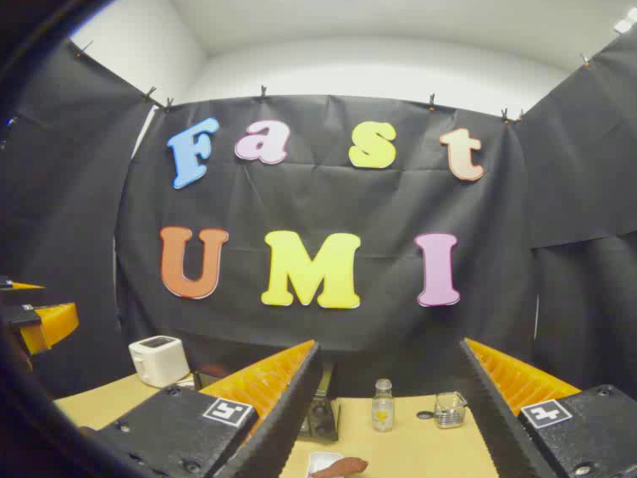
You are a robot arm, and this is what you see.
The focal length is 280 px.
The estimated depth of point (455, 228) from the camera is 93.3 cm.
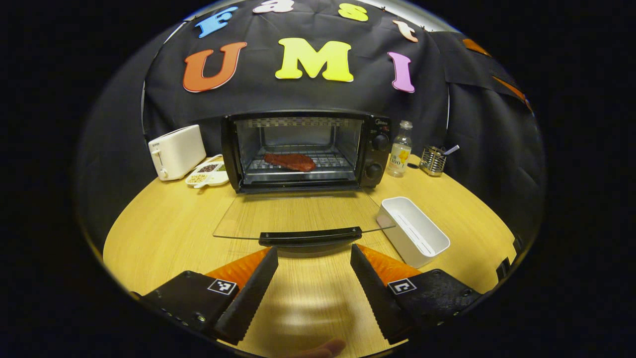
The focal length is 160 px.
The estimated depth of point (402, 133) from the camera is 36.8 cm.
